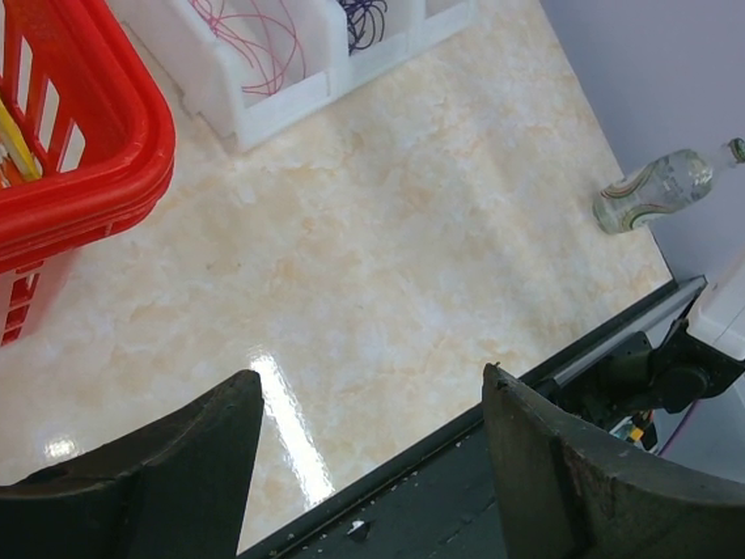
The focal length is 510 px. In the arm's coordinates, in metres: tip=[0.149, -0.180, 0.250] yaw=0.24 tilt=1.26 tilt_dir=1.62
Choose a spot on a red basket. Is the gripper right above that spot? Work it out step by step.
Red basket: pixel (85, 101)
Spot straight below the gripper: (197, 443)
Offset right in the image ≈ -0.086 m
Offset up in the image ≈ 0.076 m
Image right, in the arm's axes = (cos(yaw), sin(yaw)) = (cos(0.24), sin(0.24)) = (0.971, 0.238)
Image up, in the arm's axes = (-sin(yaw), cos(yaw)) = (-0.238, 0.971)
Move = offset right × image right + offset up × image up = -0.086 × (0.971, 0.238) + 0.076 × (-0.238, 0.971) = (-0.102, 0.053) m
New position = tip + move = (0.149, -0.180) + (-0.102, 0.053) = (0.047, -0.127) m
Distance to move = √((-0.102)² + 0.053²) = 0.115 m
Lined up (within 0.02 m)? 0.115 ≥ 0.02, so no
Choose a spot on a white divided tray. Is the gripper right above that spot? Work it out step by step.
White divided tray: pixel (279, 64)
Spot straight below the gripper: (197, 443)
Offset right in the image ≈ 0.032 m
Offset up in the image ≈ 0.329 m
Image right, in the arm's axes = (cos(yaw), sin(yaw)) = (cos(0.24), sin(0.24)) = (0.971, 0.238)
Image up, in the arm's axes = (-sin(yaw), cos(yaw)) = (-0.238, 0.971)
Move = offset right × image right + offset up × image up = 0.032 × (0.971, 0.238) + 0.329 × (-0.238, 0.971) = (-0.047, 0.327) m
New position = tip + move = (0.149, -0.180) + (-0.047, 0.327) = (0.102, 0.147) m
Distance to move = √((-0.047)² + 0.327²) = 0.330 m
Lined up (within 0.02 m)? 0.330 ≥ 0.02, so no
